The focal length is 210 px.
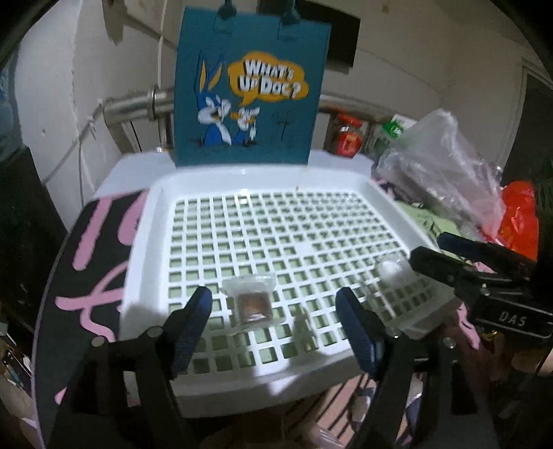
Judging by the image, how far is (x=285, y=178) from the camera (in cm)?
28.7

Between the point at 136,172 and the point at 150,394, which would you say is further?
the point at 136,172

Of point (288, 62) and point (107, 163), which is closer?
point (288, 62)

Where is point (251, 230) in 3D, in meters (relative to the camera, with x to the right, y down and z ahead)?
(-0.024, -0.003, 0.223)

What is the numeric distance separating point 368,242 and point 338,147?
31.4 centimetres

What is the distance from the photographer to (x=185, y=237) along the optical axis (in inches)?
7.96

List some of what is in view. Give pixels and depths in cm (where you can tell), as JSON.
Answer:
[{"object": "blue cartoon bag", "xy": [251, 86], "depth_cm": 29.9}, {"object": "white grid tray", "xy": [166, 193], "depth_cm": 23.1}, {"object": "crumpled clear plastic bag", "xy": [439, 166]}]

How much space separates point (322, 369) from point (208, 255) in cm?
13.8

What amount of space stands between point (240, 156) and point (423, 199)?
372mm

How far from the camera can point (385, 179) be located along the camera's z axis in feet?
1.30

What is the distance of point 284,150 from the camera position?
0.39m

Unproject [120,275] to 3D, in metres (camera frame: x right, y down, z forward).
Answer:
(-0.150, 0.042, 0.166)

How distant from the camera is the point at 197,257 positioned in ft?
0.61

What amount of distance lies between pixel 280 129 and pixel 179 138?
0.18 metres

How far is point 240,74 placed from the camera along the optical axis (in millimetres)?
280

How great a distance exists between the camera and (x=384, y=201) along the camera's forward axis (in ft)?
0.91

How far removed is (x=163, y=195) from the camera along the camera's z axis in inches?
8.82
